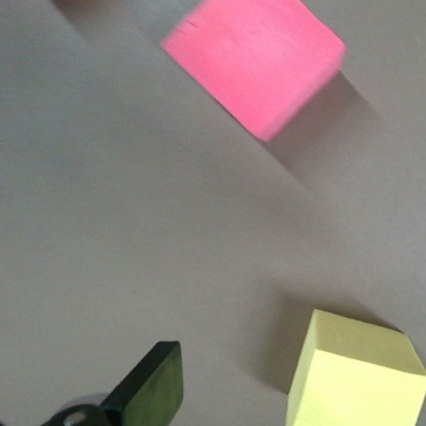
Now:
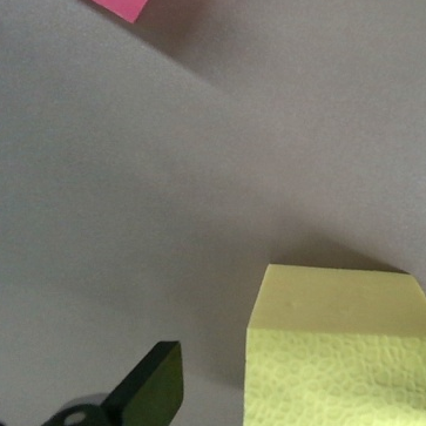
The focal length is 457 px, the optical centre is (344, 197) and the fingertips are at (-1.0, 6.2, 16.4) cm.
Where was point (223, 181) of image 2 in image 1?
[299, 250]
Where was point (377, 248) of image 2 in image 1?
[386, 312]
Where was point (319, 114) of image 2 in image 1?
[369, 221]
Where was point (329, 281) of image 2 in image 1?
[355, 329]
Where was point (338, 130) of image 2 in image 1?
[378, 233]
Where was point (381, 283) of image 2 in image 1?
[387, 335]
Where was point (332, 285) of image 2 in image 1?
[358, 331]
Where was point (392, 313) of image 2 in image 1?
[394, 356]
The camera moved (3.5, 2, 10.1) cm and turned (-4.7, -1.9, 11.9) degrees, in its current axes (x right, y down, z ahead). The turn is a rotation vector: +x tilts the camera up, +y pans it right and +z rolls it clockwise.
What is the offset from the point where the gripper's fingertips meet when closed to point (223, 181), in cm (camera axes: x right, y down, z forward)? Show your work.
Match in image 1: (299, 250)
Lens distortion: small
Without the rotation = (299, 250) rotated by (4.7, 1.9, -11.9) degrees = (322, 219)
Disparity in x = 322 - 223 = 99 px
Pixels from centre = 322 - 344 = -22 px
Depth = (focal length * move right - pixels from centre * move ahead) / disparity = (457 * 3.5 - (-22) * 10.1) / 99 = (1599.5 - (-222.2)) / 99 = 1821.7 / 99 = 18.4 cm
Right of the camera = (x - centre x) * depth / focal length = (223 - 344) * 18.4 / 457 = -4.9 cm
Down from the camera = (y - centre y) * depth / focal length = (181 - 197) * 18.4 / 457 = -0.6 cm
From the fingertips = (right, down, depth) - fingertips = (-4.9, -0.6, 18.4) - (-1.0, 6.2, 16.4) = (-3.9, -6.8, 2.0) cm
Between the fingers? no
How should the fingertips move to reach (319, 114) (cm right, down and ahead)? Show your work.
Match in image 1: (369, 221)
Lens distortion: small
Without the rotation = (369, 221) rotated by (4.7, 1.9, -11.9) degrees = (385, 177)
Disparity in x = 385 - 319 = 66 px
Pixels from centre = 385 - 344 = 41 px
Depth = (focal length * move right - pixels from centre * move ahead) / disparity = (457 * 3.5 - 41 * 10.1) / 66 = (1599.5 - 414.1) / 66 = 1185.4 / 66 = 18.0 cm
Right of the camera = (x - centre x) * depth / focal length = (319 - 344) * 18.0 / 457 = -1.0 cm
Down from the camera = (y - centre y) * depth / focal length = (114 - 197) * 18.0 / 457 = -3.3 cm
From the fingertips = (right, down, depth) - fingertips = (-1.0, -3.3, 18.0) - (-1.0, 6.2, 16.4) = (0.0, -9.5, 1.6) cm
Between the fingers? no
